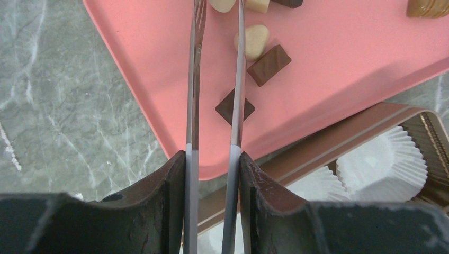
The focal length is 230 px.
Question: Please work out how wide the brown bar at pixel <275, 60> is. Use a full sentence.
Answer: The estimated width of the brown bar at pixel <275, 60> is 0.8 inches.

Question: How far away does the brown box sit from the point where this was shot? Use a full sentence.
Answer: Measured from the camera, the brown box is 7.5 inches away.

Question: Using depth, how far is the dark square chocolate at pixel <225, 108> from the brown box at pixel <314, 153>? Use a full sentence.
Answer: The segment joining the dark square chocolate at pixel <225, 108> and the brown box at pixel <314, 153> has a length of 3.3 inches.

